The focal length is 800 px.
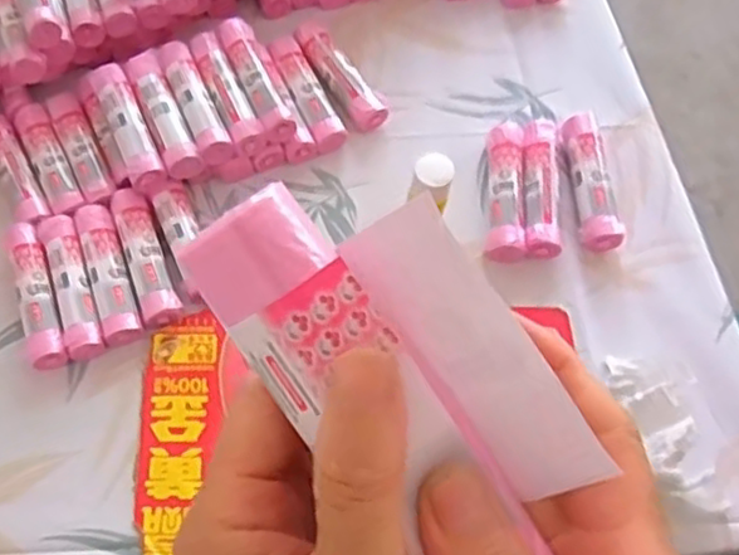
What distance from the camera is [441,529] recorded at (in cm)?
18.8

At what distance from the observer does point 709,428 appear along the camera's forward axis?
602 millimetres

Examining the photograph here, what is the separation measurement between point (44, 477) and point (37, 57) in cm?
33.3

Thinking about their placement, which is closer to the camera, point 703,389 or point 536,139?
point 703,389

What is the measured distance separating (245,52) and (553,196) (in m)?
0.274

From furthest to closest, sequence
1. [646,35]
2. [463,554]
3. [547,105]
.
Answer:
[646,35]
[547,105]
[463,554]

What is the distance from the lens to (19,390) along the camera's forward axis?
1.808 feet

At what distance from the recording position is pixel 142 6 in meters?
0.657

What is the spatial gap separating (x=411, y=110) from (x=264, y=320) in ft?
1.812

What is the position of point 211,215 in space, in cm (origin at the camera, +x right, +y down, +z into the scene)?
(-13.0, -5.0, 64.9)

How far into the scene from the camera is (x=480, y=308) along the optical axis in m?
0.190

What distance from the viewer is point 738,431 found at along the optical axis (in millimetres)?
605

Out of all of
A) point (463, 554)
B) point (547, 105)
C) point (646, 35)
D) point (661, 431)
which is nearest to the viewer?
point (463, 554)

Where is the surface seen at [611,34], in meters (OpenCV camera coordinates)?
(0.213, -0.217, 0.771)

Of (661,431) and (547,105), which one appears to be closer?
(661,431)

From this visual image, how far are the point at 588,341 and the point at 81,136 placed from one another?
1.423 ft

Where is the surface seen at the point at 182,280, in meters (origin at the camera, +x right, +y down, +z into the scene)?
(-0.144, 0.002, 0.606)

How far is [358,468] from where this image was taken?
17.3cm

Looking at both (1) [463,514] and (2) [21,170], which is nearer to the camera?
(1) [463,514]

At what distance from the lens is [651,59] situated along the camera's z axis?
137.0cm

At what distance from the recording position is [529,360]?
0.622 ft

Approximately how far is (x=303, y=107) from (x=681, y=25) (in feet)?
2.990

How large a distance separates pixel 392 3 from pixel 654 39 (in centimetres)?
75.5
